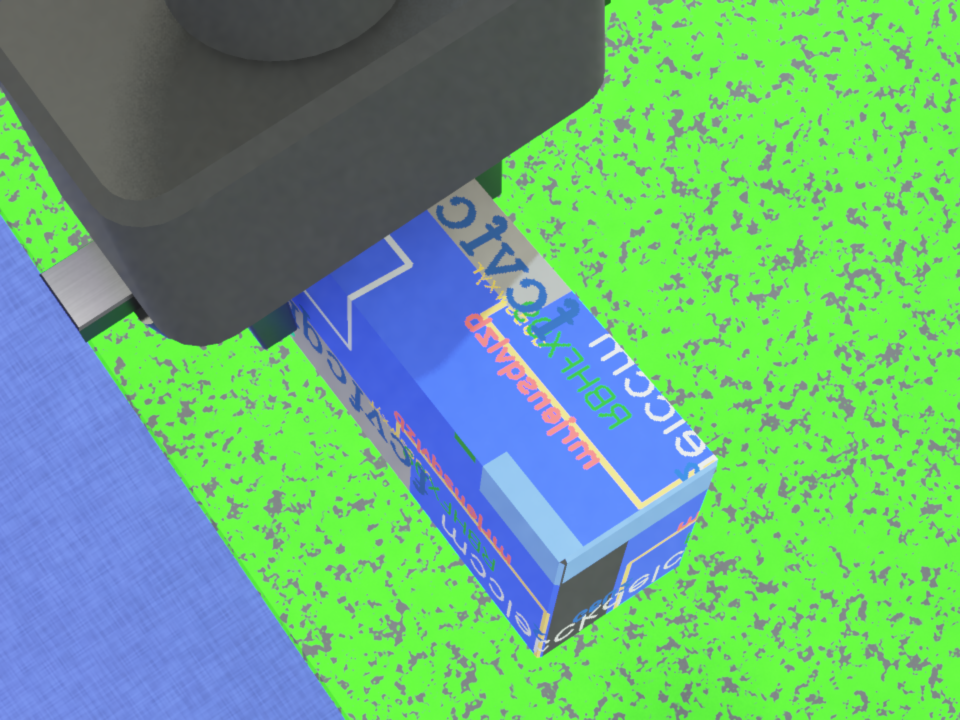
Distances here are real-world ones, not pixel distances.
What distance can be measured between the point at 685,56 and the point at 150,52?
0.44m

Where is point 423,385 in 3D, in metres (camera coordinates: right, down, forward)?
(-0.011, 0.005, 0.354)

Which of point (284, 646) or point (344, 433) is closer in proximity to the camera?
point (344, 433)

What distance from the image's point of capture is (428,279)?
36.8 cm

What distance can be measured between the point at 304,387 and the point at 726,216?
185 mm

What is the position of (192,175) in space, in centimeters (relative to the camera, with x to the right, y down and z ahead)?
(-4.8, -3.1, 29.4)

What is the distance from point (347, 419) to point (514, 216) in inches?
4.21

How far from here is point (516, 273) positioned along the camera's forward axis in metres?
0.37

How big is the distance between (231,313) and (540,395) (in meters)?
0.07

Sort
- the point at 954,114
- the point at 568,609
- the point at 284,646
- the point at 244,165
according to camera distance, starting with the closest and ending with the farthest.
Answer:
1. the point at 244,165
2. the point at 568,609
3. the point at 954,114
4. the point at 284,646

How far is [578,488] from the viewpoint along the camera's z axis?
345 mm

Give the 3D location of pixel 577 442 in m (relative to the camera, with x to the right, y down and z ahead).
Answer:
(0.019, 0.016, 0.350)

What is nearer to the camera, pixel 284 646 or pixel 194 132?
pixel 194 132

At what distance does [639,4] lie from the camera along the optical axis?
2.332 feet

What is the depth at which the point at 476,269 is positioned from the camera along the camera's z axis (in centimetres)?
37.0

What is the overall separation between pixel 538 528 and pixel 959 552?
42.8cm

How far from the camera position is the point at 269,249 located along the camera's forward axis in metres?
0.32

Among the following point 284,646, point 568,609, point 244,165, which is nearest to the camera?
point 244,165

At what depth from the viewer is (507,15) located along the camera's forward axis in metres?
0.31

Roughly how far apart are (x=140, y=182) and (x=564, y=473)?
0.341ft

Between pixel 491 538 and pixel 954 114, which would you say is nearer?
pixel 491 538

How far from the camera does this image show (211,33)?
29.6cm

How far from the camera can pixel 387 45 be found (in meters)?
0.30
